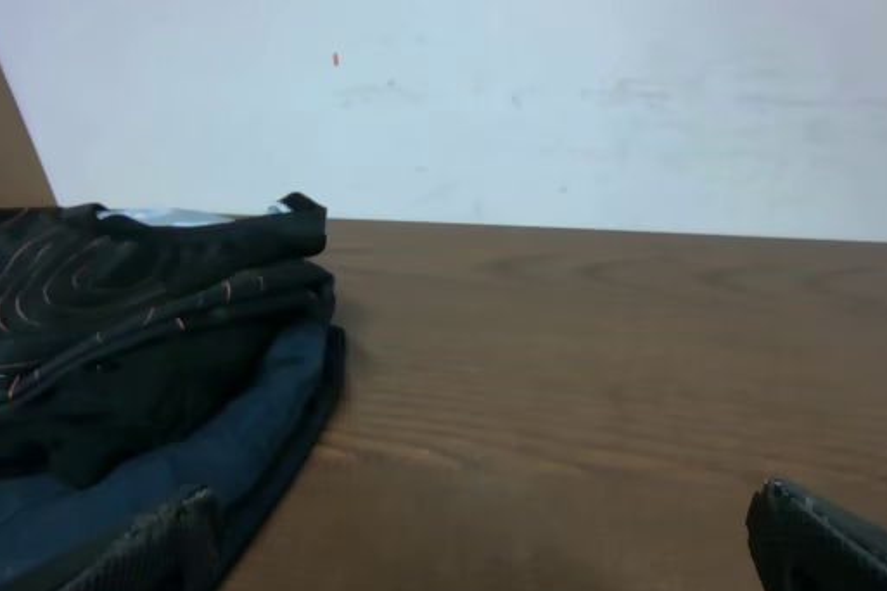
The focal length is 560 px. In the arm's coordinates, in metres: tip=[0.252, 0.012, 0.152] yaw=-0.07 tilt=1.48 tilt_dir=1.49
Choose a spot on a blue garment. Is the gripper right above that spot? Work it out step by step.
Blue garment: at (6, 524)
Where the gripper would land: below the image
Offset right in the image ≈ -0.172 m
Offset up in the image ≈ 0.070 m
Image right, in the arm's axes = (cos(yaw), sin(yaw)) = (cos(-0.07), sin(-0.07)) = (0.998, -0.070)
Image up, in the arm's axes = (-sin(yaw), cos(yaw)) = (0.070, 0.998)
Move = offset right × image right + offset up × image up = -0.172 × (0.998, -0.070) + 0.070 × (0.070, 0.998) = (-0.167, 0.082) m
New position = tip + move = (0.252, 0.012) + (-0.167, 0.082) = (0.085, 0.094) m
Distance to move = √((-0.167)² + 0.082²) = 0.186 m
Lined up (within 0.02 m)? 0.186 ≥ 0.02, so no
